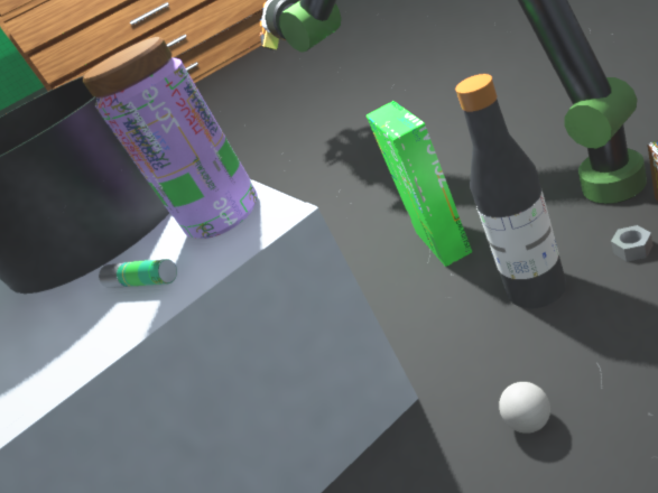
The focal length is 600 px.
am i right that the pot at (31, 194) is further from camera than the nut at (631, 243)
Reply YES or NO.
NO
Could you estimate how far the spot at pixel (402, 362) is from the camera (inches)? Round it.
about 23 in
From the camera's point of view, is the ball at (525, 407) more than 32 in away? Reply YES or NO.
NO
Estimate depth: the spot at pixel (114, 151). Measure in inches. Round it.
about 20 in
